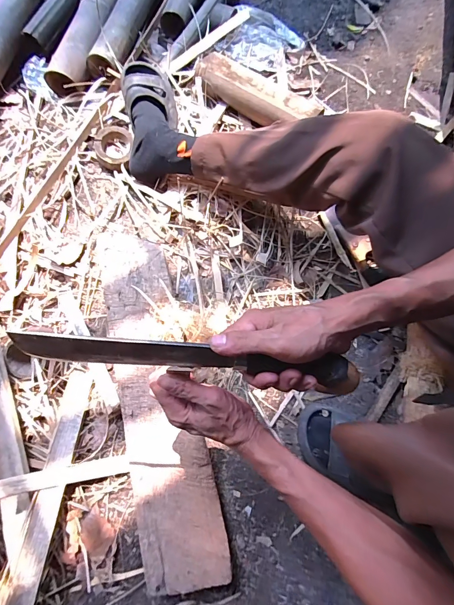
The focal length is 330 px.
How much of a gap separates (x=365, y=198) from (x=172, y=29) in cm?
71.3

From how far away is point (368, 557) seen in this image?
311mm

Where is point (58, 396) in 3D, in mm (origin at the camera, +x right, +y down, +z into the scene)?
(-294, 161, 571)

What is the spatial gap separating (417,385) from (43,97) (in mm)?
966

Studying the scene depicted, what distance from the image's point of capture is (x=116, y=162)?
656 mm

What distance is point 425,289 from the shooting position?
0.308 meters

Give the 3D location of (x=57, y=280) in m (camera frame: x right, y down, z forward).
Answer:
(-0.334, -0.046, 0.624)

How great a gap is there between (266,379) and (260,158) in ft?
1.193

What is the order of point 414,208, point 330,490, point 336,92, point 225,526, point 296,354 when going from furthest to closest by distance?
point 336,92
point 225,526
point 414,208
point 330,490
point 296,354

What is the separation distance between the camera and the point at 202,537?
50.4 cm

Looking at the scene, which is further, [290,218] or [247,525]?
[290,218]

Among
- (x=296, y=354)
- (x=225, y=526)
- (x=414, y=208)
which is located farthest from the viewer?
(x=225, y=526)

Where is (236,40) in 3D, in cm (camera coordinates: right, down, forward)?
(2.2, -64.0, 75.0)

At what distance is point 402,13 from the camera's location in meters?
0.832

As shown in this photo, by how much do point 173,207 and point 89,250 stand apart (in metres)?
0.190

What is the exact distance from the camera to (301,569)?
1.751 feet

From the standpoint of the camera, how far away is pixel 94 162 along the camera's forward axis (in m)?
0.677

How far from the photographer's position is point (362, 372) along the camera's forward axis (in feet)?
2.039

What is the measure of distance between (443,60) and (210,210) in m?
0.712

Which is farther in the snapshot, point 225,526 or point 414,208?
point 225,526

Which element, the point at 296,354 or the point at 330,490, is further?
the point at 330,490

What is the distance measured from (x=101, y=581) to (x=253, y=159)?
67.9 cm

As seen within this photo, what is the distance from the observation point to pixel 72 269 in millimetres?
626
